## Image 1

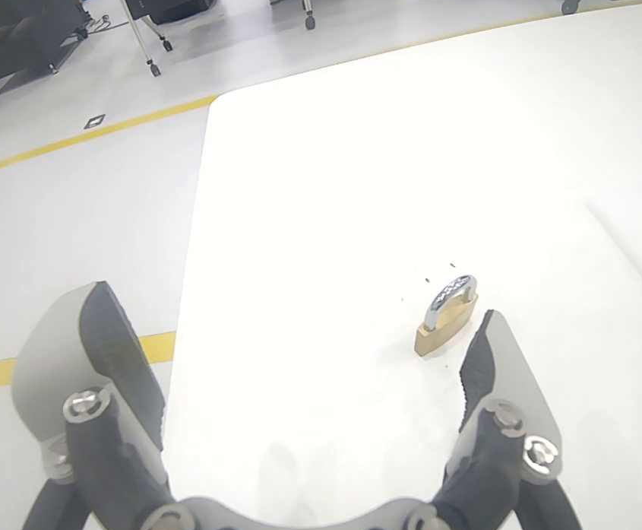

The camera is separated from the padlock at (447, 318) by 0.219 metres.
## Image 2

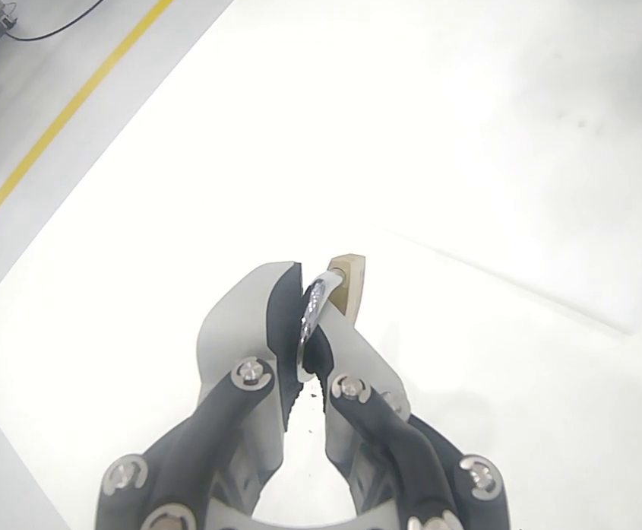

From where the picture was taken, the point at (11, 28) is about 2.234 metres away.
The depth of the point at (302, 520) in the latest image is 0.227 metres.
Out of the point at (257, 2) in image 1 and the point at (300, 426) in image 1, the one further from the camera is the point at (257, 2) in image 1.
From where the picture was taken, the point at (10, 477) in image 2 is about 1.016 metres away.
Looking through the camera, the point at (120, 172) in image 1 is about 1.762 metres away.
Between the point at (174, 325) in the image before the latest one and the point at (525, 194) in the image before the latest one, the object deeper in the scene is the point at (174, 325) in the image before the latest one.
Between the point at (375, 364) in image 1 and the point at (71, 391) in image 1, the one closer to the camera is the point at (71, 391) in image 1.
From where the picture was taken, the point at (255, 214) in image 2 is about 0.326 metres away.
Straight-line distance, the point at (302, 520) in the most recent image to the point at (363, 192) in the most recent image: 0.251 metres.
